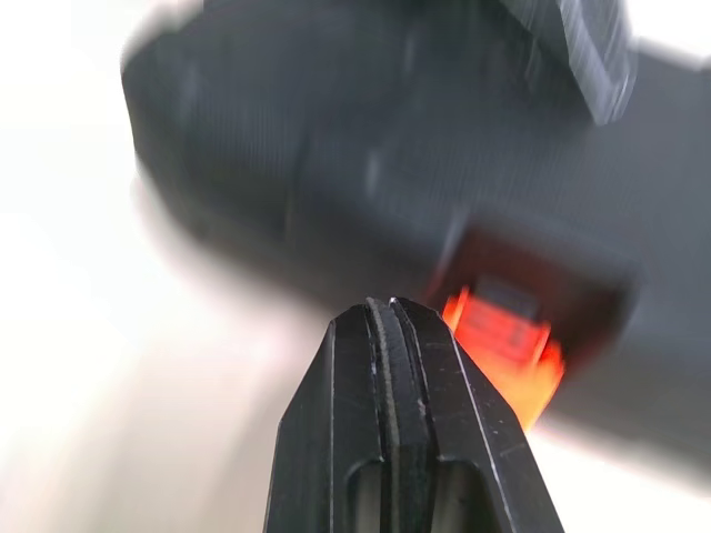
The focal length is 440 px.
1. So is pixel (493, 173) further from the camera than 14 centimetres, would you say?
No.
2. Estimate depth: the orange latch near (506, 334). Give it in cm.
Around 9.9 centimetres.
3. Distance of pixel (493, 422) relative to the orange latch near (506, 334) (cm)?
Around 4.2 centimetres.
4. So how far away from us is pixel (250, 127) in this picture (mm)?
Around 102 millimetres.
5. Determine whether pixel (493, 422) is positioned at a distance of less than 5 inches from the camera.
Yes.
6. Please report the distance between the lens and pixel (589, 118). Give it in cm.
Around 12.0 centimetres.
